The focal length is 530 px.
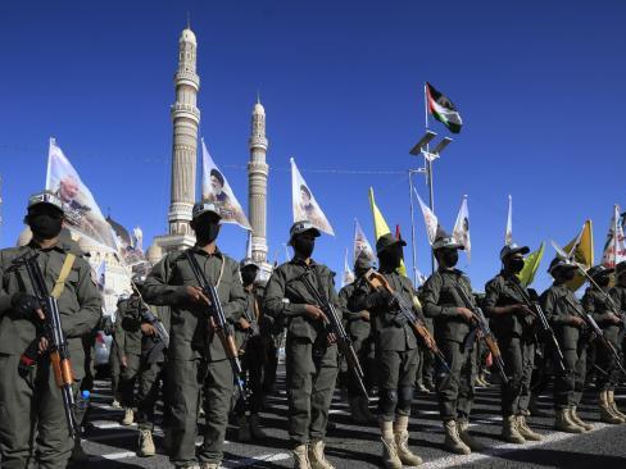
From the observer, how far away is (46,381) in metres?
3.32

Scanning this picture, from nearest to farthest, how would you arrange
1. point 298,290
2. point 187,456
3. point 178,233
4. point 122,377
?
point 187,456 → point 298,290 → point 122,377 → point 178,233

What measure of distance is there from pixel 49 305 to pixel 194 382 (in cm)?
121

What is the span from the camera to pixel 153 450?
5482mm

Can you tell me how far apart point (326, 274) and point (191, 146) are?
34778 mm

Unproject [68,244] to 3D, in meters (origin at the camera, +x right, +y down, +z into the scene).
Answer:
(-1.96, 0.08, 4.22)

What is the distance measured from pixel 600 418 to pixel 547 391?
4.03 m

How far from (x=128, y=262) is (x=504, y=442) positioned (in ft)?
127

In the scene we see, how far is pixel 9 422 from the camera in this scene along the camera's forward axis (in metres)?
3.19

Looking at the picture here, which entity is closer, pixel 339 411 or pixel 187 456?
pixel 187 456

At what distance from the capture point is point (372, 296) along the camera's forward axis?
5.20 meters

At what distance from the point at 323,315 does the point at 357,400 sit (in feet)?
10.7

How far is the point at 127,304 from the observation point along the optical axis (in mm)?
7800

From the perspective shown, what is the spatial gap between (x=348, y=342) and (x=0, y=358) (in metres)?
2.83

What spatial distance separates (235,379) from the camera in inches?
165

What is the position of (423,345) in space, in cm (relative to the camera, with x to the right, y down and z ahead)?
(116, 116, 565)

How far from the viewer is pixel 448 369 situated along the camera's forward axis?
5558 millimetres

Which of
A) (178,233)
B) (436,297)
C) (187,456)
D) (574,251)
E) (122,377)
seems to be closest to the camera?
(187,456)

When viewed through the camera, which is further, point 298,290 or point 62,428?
point 298,290

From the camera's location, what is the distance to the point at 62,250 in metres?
3.74

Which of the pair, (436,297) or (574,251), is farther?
(574,251)

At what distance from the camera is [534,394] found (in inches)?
328

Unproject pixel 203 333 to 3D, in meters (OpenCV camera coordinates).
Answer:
(-0.85, 0.76, 4.08)
